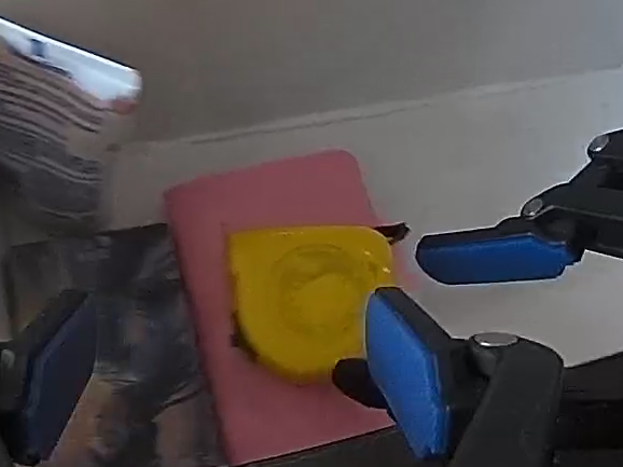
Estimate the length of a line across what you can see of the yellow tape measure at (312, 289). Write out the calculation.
Actual size ~ 4.6 cm
Edge pixels: (306, 224), (322, 383)
Apparent size = sqrt((322 - 306)**2 + (383 - 224)**2) = 160 px
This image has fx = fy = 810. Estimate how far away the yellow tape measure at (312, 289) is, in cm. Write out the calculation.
Depth = focal length * actual size / apparent size = 810 * 4.6 / 160 = 23.3 cm
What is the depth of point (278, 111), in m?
0.271
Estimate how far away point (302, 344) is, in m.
0.215
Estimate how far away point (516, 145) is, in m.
0.284
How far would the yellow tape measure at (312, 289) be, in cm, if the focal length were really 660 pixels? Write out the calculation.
Depth = focal length * actual size / apparent size = 660 * 4.6 / 160 = 19.0 cm
